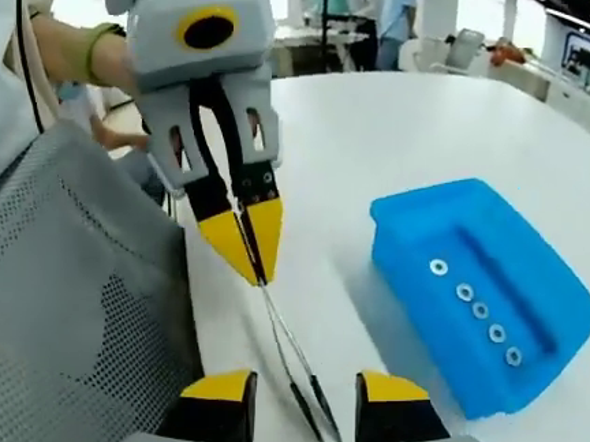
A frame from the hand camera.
i need the depth for the surface at x=417, y=218 approx. 218 millimeters
How far is the tweezers at x=322, y=405 from where the picture was taken? approx. 139 millimeters
Find the depth of the surface at x=287, y=93. approx. 566 millimeters
How far away does the surface at x=198, y=313 sit from the point where this was shot? approx. 197 millimeters
